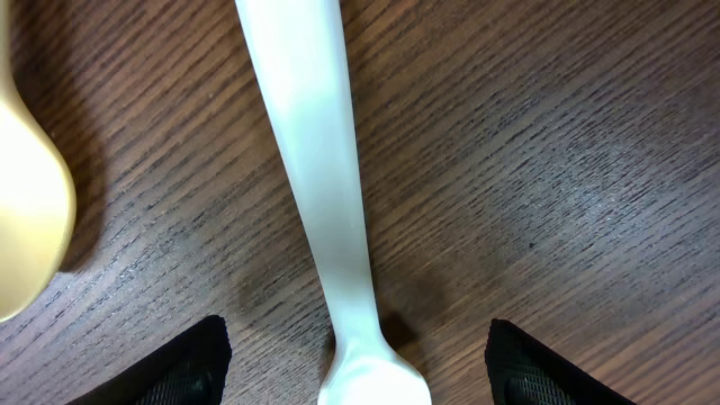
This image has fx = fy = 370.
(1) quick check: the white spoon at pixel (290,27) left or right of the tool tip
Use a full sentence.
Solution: From the hand's current position, the white spoon at pixel (290,27) is to the left.
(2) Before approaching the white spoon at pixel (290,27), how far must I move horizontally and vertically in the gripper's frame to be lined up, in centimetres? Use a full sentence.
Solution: The sideways and vertical offset from the gripper's axis to the white spoon at pixel (290,27) is 1.5 cm left and 7.3 cm up.
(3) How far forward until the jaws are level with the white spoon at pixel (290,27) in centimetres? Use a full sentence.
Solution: Depth-wise, along the approach, the white spoon at pixel (290,27) lies in front of the fingers by 1.7 cm.
